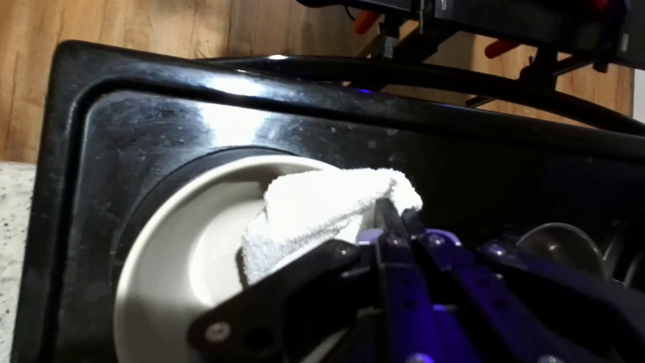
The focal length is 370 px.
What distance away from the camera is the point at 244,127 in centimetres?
28.0

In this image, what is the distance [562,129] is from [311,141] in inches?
9.57

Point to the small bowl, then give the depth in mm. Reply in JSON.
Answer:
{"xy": [166, 292], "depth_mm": 225}

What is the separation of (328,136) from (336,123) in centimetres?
1.3

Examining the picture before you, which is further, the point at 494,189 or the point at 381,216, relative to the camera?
the point at 494,189

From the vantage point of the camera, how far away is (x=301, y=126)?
0.291 metres

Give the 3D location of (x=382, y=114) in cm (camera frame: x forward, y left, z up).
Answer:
(30.3, -4.7, 5.6)

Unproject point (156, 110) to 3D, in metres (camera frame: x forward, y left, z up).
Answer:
(0.263, 0.120, 0.051)

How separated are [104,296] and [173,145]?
11.1 cm

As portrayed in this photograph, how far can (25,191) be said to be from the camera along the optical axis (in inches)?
10.77

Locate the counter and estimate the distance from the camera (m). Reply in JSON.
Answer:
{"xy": [15, 252], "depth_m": 0.270}

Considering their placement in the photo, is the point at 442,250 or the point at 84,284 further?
the point at 84,284

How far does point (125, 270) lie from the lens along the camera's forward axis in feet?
0.586

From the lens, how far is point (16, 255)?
270 mm

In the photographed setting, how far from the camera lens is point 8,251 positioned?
26.8cm

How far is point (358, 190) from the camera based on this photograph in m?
0.174

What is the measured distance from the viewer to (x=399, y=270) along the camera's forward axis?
102 mm

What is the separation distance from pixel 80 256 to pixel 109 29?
1127 mm
